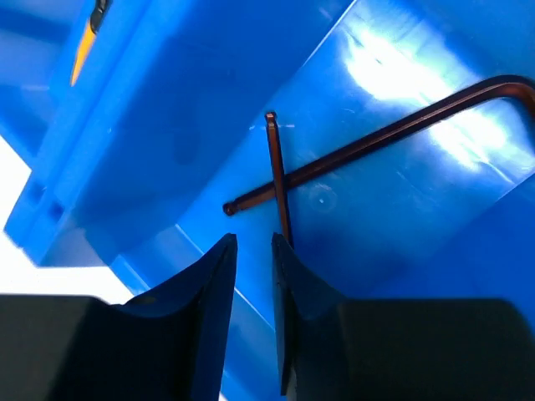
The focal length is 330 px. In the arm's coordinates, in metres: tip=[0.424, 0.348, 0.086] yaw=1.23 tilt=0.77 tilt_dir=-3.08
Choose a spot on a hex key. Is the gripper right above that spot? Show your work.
Hex key: pixel (513, 87)
Where the gripper would land: (294, 213)
Error right in the image ≈ 0.108 m
Error up in the image ≈ 0.071 m
Image right, in the arm's axes = (cos(yaw), sin(yaw)) = (cos(1.23), sin(1.23)) = (0.334, 0.942)
Image up, in the arm's axes = (-sin(yaw), cos(yaw)) = (-0.942, 0.334)
Move = error right × image right + error up × image up = 0.108 × (0.334, 0.942) + 0.071 × (-0.942, 0.334) = (-0.031, 0.125) m
Goal = tip + move = (0.424, 0.348) + (-0.031, 0.125) = (0.393, 0.473) m
Distance to move = √((-0.031)² + 0.125²) = 0.129 m
Lined up (within 0.02 m)? 0.129 ≥ 0.02, so no
